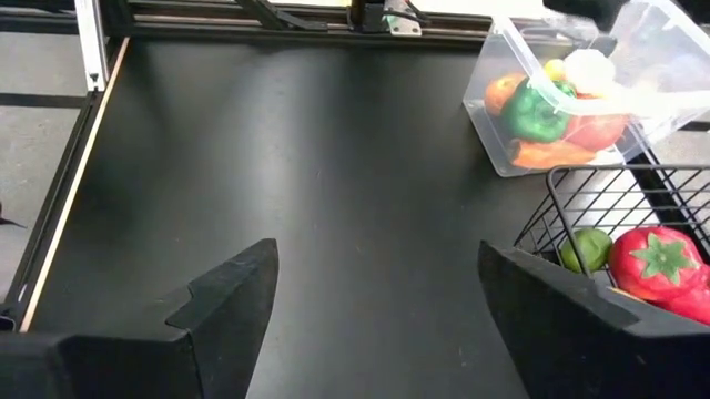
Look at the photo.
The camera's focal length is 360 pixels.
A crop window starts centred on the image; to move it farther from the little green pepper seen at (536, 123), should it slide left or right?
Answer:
left
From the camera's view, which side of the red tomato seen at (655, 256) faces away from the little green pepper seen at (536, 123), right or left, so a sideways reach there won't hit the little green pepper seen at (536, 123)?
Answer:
right
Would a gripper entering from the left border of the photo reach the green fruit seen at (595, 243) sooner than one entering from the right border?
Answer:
no
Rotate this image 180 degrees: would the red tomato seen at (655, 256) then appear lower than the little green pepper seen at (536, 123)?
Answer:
no
